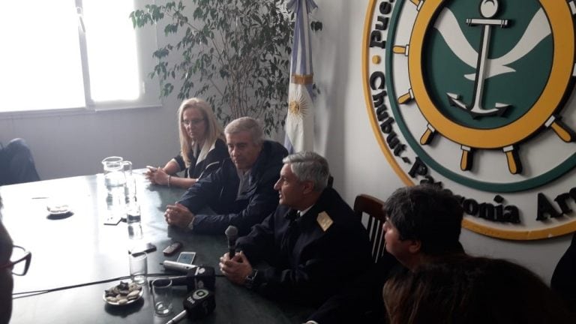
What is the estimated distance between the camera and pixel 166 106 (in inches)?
169

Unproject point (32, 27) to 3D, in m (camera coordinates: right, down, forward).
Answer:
(-2.19, -1.15, 3.71)

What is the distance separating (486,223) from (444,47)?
0.90m

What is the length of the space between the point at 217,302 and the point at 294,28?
2389 millimetres

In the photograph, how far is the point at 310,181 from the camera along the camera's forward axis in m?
1.85

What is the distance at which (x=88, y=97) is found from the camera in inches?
156

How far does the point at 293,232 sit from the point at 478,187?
0.95 m

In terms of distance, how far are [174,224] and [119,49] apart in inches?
100

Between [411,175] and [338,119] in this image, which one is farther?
[338,119]

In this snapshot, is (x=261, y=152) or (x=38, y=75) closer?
(x=261, y=152)

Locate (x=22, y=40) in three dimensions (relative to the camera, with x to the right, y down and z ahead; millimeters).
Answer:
(-2269, -1040, 3703)

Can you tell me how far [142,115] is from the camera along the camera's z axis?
4.21 meters

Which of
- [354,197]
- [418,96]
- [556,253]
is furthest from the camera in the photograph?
[354,197]

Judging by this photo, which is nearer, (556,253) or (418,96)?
(556,253)

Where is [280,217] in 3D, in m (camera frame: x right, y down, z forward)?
(-0.04, 0.26, 2.02)

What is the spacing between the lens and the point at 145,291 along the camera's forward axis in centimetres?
152

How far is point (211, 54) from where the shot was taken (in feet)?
12.3

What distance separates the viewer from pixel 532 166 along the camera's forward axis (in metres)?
1.89

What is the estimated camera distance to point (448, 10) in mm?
2139

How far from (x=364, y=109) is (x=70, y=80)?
8.91 feet

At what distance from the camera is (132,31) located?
4000 mm

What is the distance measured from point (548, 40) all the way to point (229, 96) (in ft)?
8.69

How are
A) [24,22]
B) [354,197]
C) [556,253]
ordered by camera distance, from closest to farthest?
[556,253], [354,197], [24,22]
